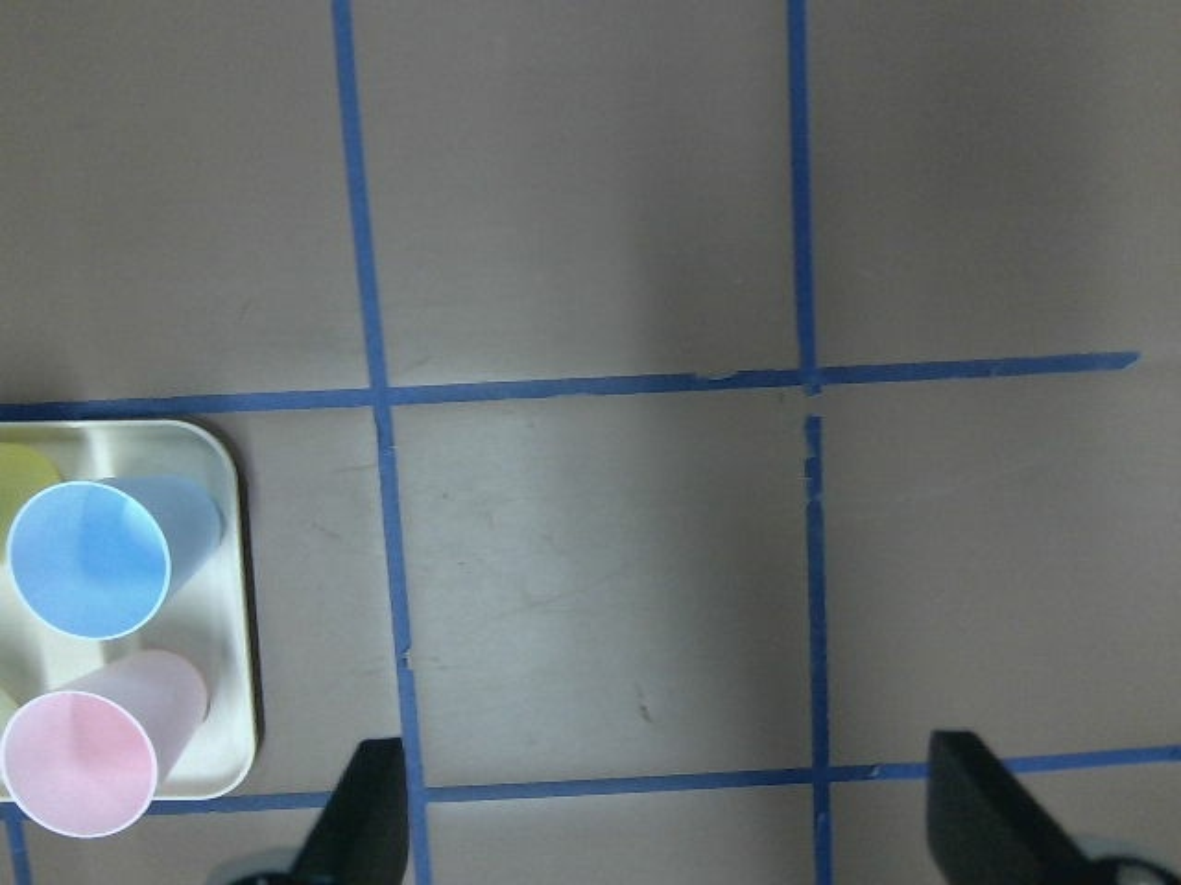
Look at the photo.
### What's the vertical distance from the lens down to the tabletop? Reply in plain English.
The camera is 48.0 centimetres above the tabletop.

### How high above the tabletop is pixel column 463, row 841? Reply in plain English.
Relative to the tabletop, the height of pixel column 463, row 841 is 0.0 centimetres.

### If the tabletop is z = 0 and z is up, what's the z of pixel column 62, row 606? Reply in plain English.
Relative to the tabletop, the height of pixel column 62, row 606 is 8.2 centimetres.

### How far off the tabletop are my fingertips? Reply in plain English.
The fingertips are 32.9 centimetres off the tabletop.

